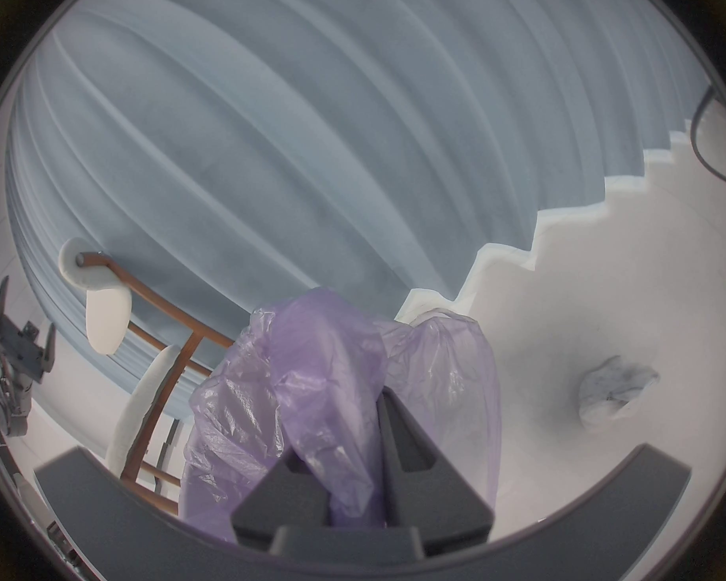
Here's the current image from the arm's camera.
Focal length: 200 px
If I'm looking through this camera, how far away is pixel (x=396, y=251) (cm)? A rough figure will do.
Roughly 40 centimetres.
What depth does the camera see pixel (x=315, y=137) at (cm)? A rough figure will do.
Roughly 23 centimetres.
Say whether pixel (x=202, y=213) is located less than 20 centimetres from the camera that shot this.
No.
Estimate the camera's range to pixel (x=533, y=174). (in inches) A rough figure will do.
Roughly 12 inches.
